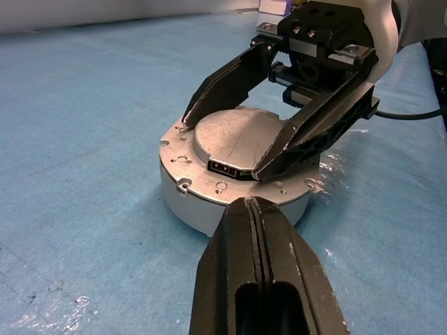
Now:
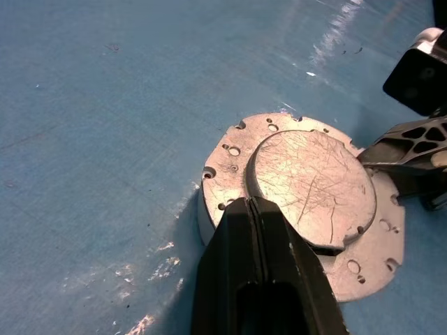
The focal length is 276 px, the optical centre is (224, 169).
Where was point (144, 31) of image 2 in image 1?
[163, 96]
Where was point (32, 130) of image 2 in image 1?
[84, 151]
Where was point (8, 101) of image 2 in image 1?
[70, 138]
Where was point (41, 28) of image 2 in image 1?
[94, 102]
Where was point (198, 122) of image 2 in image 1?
hidden
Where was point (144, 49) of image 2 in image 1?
[163, 105]
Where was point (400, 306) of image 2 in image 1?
[388, 250]
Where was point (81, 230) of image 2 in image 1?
[111, 201]
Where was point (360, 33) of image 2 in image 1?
hidden
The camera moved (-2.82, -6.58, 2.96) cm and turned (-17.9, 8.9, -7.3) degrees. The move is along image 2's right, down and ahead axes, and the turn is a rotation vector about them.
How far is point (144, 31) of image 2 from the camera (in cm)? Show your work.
In image 1: (163, 96)
Lens distortion: small
Corrected for the turn = (163, 96) rotated by (17.9, -8.9, 7.3) degrees = (120, -28)
Parallax in y = -28 − 31 = -59 px
Pixels from centre = -28 − 169 = -197 px
Depth = (focal length × move down − pixels from centre × move ahead) ÷ parallax = (276 × (-6.58) − (-197) × 2.96) ÷ (-59) = (-1816.08 − (-583.12)) ÷ (-59) = -1232.96 ÷ (-59) = 20.9 cm
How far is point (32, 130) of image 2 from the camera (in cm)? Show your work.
In image 1: (84, 151)
Lens distortion: small
Corrected for the turn = (84, 151) rotated by (17.9, -8.9, 7.3) degrees = (19, 27)
Parallax in y = 27 − 130 = -103 px
Pixels from centre = 27 − 169 = -142 px
Depth = (focal length × move down − pixels from centre × move ahead) ÷ parallax = (276 × (-6.58) − (-142) × 2.96) ÷ (-103) = (-1816.08 − (-420.32)) ÷ (-103) = -1395.76 ÷ (-103) = 13.6 cm
